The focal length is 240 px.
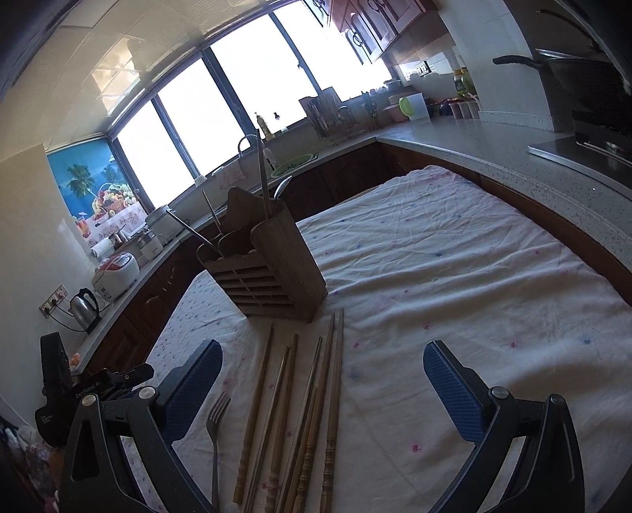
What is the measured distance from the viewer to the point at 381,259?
1.128ft

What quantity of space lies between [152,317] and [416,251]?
1.322 metres

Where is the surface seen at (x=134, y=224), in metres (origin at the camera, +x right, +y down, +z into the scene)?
(-1.785, -0.443, 1.788)

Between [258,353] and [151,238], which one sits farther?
[151,238]

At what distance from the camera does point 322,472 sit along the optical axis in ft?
0.477

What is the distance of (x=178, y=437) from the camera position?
63 mm

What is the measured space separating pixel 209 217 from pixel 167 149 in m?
1.119

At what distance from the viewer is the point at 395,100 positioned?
131.5 cm

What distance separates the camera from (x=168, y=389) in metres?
0.069

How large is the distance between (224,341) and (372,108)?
64.85 inches

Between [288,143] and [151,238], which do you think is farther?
[288,143]

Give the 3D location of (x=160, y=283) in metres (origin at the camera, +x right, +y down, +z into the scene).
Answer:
(-0.953, 0.072, 1.215)

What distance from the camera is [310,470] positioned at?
0.148 m

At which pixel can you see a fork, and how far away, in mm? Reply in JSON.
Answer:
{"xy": [212, 430], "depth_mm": 218}

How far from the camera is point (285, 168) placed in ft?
4.816

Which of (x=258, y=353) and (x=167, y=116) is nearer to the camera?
(x=258, y=353)

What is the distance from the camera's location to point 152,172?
1868 mm

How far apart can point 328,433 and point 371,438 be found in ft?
0.123
